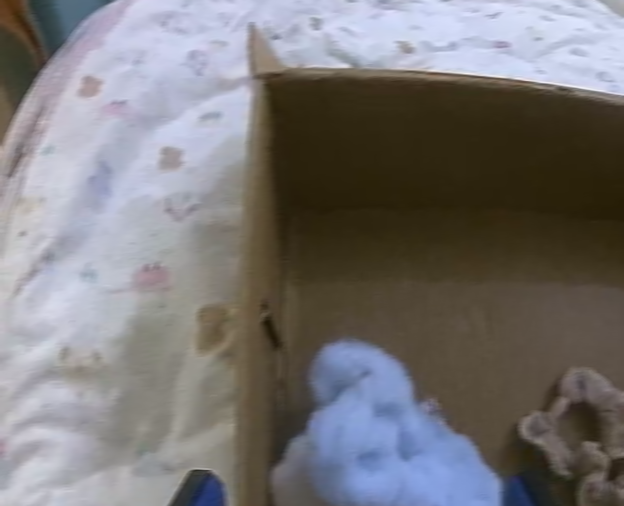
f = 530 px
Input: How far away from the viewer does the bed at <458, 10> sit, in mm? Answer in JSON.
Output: {"result_mm": 675}
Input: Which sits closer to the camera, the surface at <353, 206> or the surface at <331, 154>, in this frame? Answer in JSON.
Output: {"result": "surface at <331, 154>"}
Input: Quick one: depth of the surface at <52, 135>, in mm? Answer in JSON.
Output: {"result_mm": 360}
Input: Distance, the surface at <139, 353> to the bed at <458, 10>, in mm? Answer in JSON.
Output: {"result_mm": 633}
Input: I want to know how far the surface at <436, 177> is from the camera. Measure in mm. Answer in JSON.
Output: {"result_mm": 262}
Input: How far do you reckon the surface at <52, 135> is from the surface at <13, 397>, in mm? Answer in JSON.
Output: {"result_mm": 200}
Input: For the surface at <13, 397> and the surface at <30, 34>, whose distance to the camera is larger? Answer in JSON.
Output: {"result": "surface at <30, 34>"}
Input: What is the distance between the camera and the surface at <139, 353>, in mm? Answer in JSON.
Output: {"result_mm": 278}
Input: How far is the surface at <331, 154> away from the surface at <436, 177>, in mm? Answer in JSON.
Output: {"result_mm": 56}
